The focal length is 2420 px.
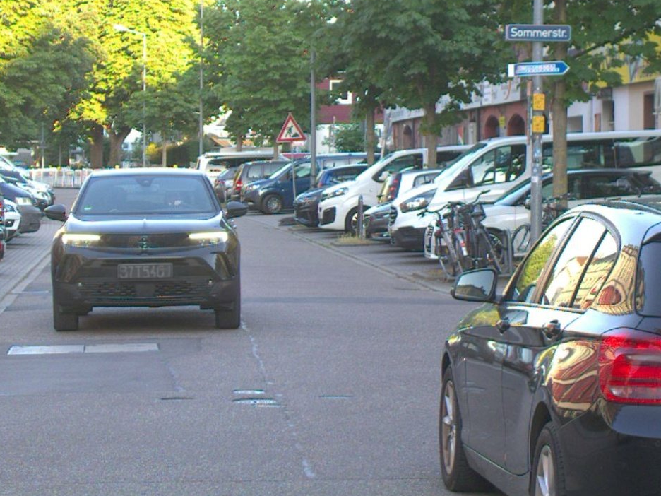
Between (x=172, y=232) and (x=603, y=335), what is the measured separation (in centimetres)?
1386

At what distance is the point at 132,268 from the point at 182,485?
10.2 metres

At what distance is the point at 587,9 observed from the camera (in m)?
33.6

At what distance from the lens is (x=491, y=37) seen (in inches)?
1865

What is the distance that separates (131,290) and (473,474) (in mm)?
11433

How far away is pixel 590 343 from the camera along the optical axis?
843 centimetres

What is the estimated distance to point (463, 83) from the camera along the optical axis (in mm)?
49375

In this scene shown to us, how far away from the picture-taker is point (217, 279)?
73.2 feet

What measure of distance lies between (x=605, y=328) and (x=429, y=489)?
10.9 feet

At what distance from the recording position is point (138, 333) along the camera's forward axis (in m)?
22.2

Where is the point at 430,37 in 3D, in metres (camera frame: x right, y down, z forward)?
(1.92, -4.05, 46.90)

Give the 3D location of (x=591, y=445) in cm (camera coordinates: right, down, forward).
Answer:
(89, 67, 835)

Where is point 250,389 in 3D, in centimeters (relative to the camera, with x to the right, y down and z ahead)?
(-55, 97, 1668)

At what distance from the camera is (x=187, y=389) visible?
16625mm

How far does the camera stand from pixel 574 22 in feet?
99.2

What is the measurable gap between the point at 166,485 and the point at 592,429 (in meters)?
3.99

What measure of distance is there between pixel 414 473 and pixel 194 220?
10553 mm

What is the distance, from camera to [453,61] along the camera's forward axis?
48.7 m
